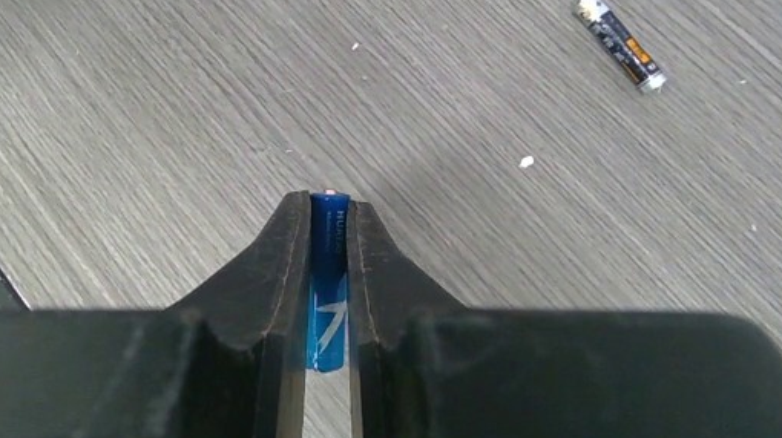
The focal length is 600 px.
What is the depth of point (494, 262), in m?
0.222
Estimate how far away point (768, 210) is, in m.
0.211
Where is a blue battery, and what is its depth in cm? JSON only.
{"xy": [330, 287], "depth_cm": 14.0}
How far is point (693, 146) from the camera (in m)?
0.218
